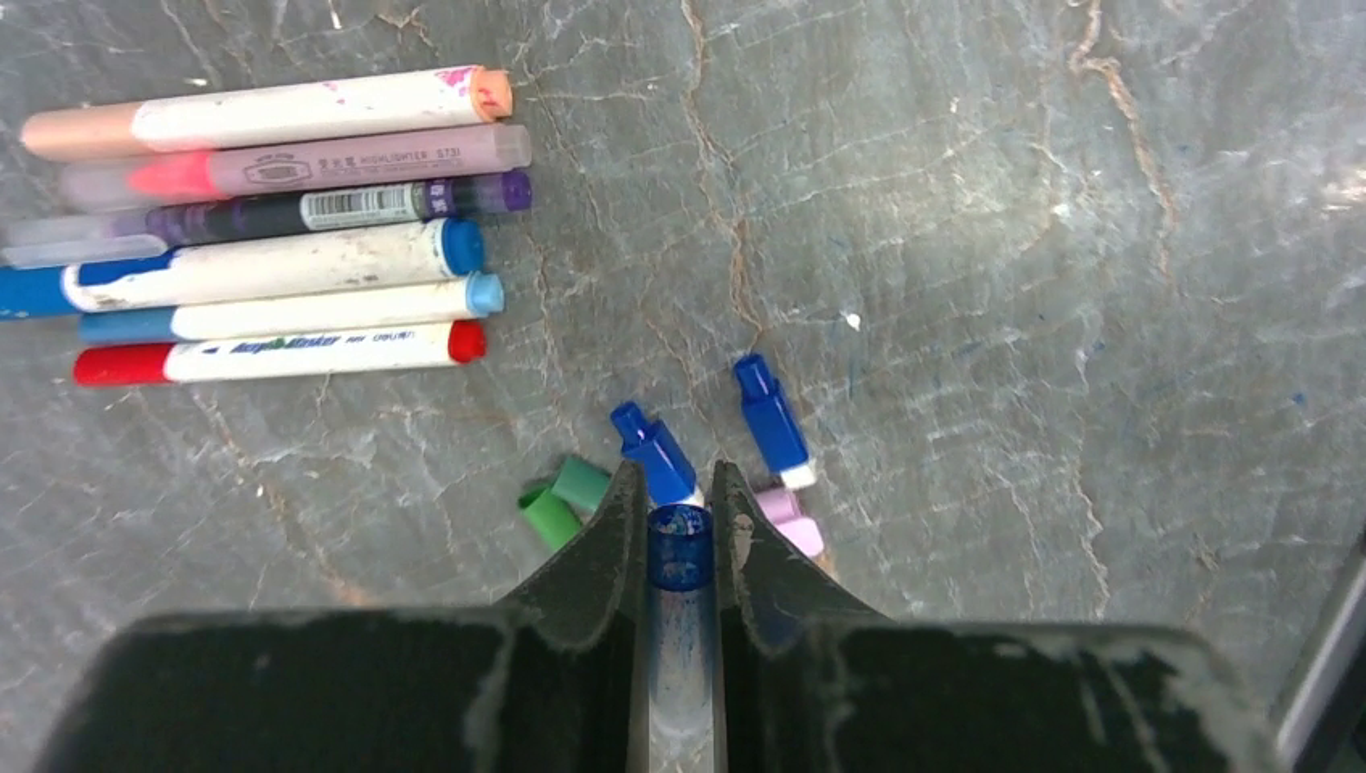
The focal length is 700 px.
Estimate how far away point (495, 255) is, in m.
0.19
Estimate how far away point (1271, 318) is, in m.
0.18
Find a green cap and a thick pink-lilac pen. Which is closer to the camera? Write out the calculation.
Green cap: pixel (580, 482), depth ~ 21.4 cm
Thick pink-lilac pen: pixel (206, 176), depth ~ 17.1 cm
Compare the depths: 17.1 < 21.4
Closer: thick pink-lilac pen
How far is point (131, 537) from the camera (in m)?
0.24
